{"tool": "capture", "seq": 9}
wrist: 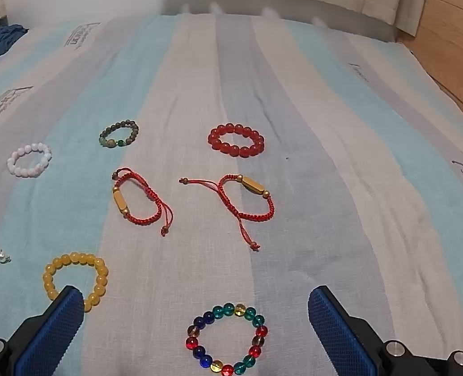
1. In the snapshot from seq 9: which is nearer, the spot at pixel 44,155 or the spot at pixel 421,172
The spot at pixel 44,155, I think.
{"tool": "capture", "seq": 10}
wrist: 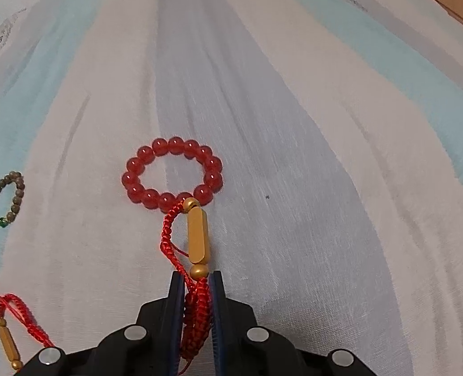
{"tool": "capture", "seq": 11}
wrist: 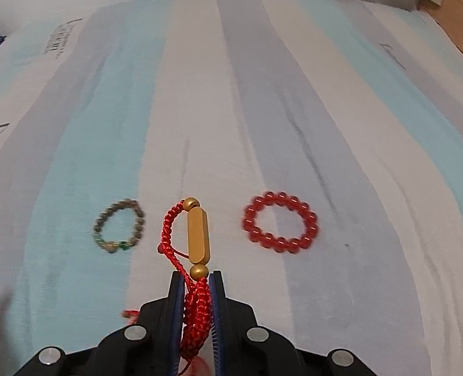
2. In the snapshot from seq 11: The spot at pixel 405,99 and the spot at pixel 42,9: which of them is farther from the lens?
I'd go with the spot at pixel 42,9.
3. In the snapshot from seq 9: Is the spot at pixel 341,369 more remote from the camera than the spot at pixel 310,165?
nope
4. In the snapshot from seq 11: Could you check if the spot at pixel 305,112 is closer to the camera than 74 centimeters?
yep
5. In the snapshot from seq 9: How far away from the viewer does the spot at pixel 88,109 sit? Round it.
Its depth is about 44 centimeters.
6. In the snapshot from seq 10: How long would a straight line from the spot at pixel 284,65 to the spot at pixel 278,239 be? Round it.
Straight line: 23 centimeters.
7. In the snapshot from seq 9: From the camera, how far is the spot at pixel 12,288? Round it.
Around 20 centimeters.
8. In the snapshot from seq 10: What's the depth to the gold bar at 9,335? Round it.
Roughly 13 centimeters.
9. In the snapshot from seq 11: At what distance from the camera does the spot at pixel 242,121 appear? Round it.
Roughly 40 centimeters from the viewpoint.
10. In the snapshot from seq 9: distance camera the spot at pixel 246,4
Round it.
Estimated at 109 centimeters.
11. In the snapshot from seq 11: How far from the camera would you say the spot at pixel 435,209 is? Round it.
It's 30 centimeters away.
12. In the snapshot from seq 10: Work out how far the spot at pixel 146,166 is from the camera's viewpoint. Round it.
Roughly 22 centimeters.
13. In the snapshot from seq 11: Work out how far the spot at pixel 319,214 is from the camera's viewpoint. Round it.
It's 29 centimeters away.
